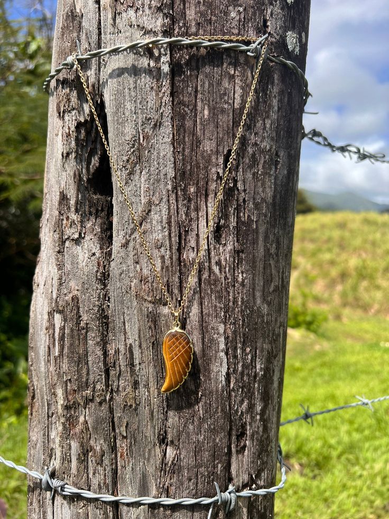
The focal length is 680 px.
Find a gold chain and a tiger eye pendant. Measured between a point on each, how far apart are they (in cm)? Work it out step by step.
Gold chain: pixel (218, 195), depth ~ 38.1 cm
Tiger eye pendant: pixel (176, 358), depth ~ 37.1 cm
Gap across the image ~ 9.3 cm
Depth gap = 38.1 - 37.1 = 1.0 cm
Total distance = sqrt(gap across the image**2 + depth gap**2) = sqrt(9.3**2 + 1.0**2) = 9.4 cm
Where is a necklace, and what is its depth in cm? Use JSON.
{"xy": [177, 337], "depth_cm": 37.5}
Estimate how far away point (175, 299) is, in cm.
38.4
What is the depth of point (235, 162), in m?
0.382
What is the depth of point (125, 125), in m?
0.385
